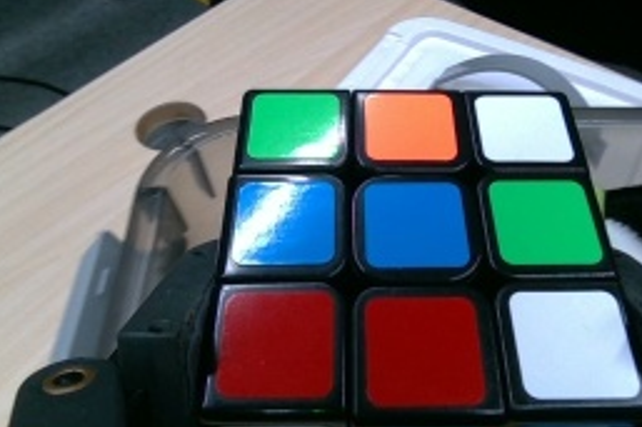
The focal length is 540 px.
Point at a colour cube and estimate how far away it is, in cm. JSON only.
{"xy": [423, 350], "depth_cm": 7.4}
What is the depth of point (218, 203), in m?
0.20
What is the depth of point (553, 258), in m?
0.08
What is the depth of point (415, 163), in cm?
9.0
